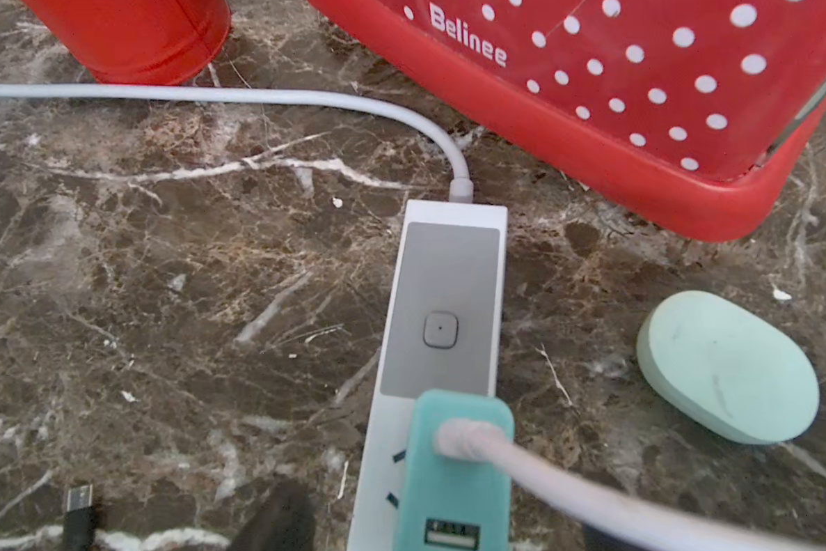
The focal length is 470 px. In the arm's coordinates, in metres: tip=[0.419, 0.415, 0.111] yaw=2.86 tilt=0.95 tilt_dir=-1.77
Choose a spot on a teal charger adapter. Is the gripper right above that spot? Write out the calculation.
Teal charger adapter: pixel (451, 538)
Spot straight below the gripper: (457, 501)
Error right in the picture ≈ -0.001 m
Error up in the picture ≈ -0.007 m
Picture right, in the arm's axes = (cos(yaw), sin(yaw)) = (cos(2.86), sin(2.86)) = (-0.961, 0.278)
Picture up, in the arm's axes = (-sin(yaw), cos(yaw)) = (-0.278, -0.961)
Move = error right × picture right + error up × picture up = -0.001 × (-0.961, 0.278) + (-0.007) × (-0.278, -0.961) = (0.003, 0.006) m
Target = tip + move = (0.419, 0.415) + (0.003, 0.006) = (0.422, 0.421) m
Length of the move = √(0.003² + 0.006²) = 0.007 m
Lined up (within 0.02 m)? 0.007 < 0.02, so yes
